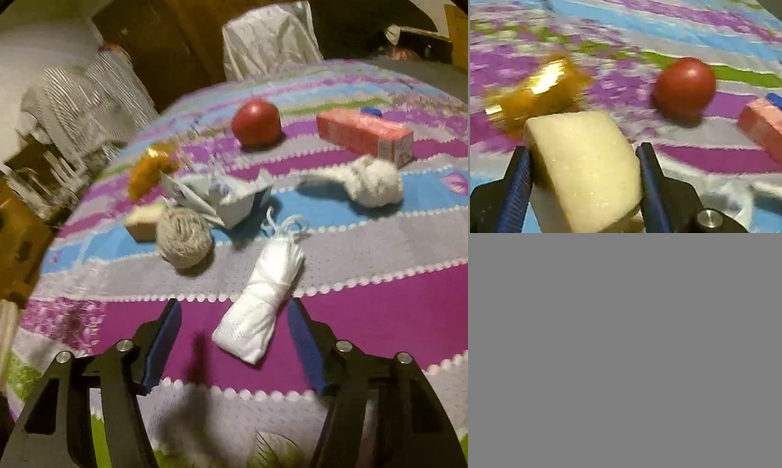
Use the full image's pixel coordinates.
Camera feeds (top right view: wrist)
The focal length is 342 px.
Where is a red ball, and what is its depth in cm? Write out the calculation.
Pixel: (685, 85)
Endpoints: (658, 75), (709, 104)
Apparent size = √((709 − 658)² + (104 − 75)²) = 59 px
Actual size ≈ 7.3 cm
Distance = focal length × actual size ÷ apparent size = 342 × 7.3 ÷ 59 = 42.3 cm
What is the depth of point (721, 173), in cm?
34.5
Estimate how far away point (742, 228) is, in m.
0.071
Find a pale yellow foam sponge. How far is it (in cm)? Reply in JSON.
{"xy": [584, 179], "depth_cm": 10.1}
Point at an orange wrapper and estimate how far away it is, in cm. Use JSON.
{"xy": [535, 89], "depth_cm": 33.0}
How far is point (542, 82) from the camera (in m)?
0.335
